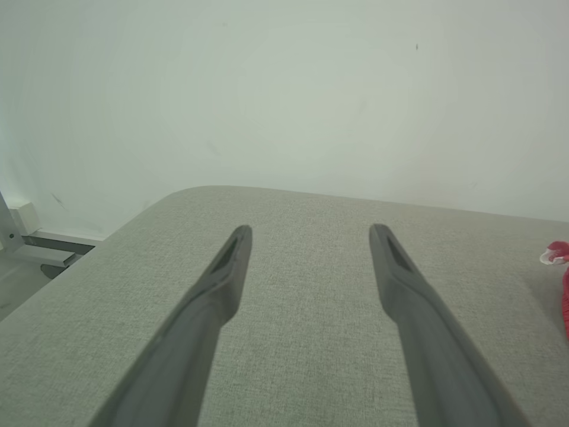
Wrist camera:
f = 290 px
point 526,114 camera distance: 20.4 in
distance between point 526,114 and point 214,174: 26.4 in
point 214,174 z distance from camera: 27.6 in
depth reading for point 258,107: 24.3 in
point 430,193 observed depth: 24.3 in
